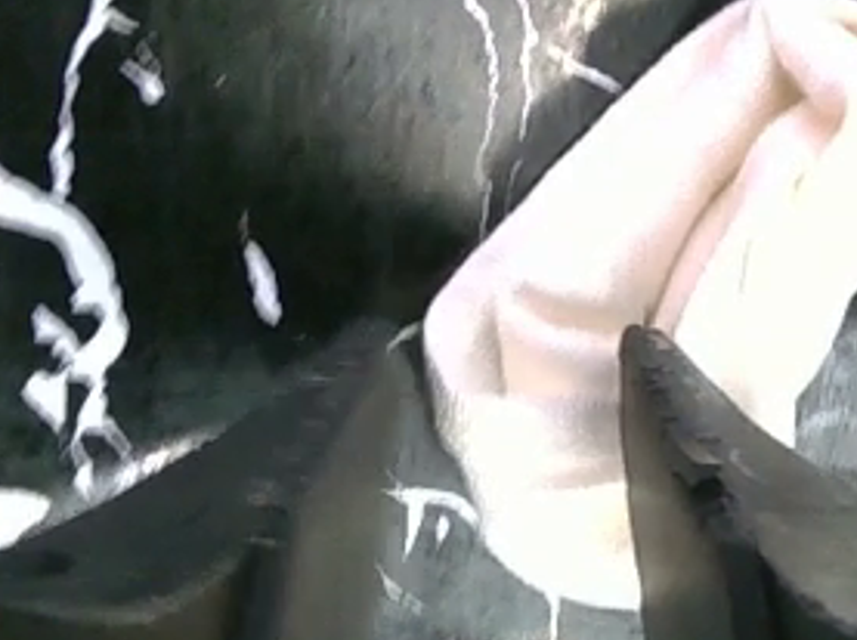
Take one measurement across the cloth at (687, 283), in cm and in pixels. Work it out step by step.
True size ≈ 4.1 cm
Edges: (556, 162), (802, 389)
Apparent size = √((802 − 556)² + (389 − 162)²) = 335 px
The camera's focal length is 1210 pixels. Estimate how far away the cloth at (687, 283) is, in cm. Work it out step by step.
Depth = focal length × true size ÷ apparent size = 1210 × 4.1 ÷ 335 = 14.8 cm
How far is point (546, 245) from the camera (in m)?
0.151
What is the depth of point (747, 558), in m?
0.080
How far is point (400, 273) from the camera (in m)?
0.152
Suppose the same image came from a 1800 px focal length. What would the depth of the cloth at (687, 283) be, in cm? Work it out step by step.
Depth = focal length × true size ÷ apparent size = 1800 × 4.1 ÷ 335 = 22.0 cm
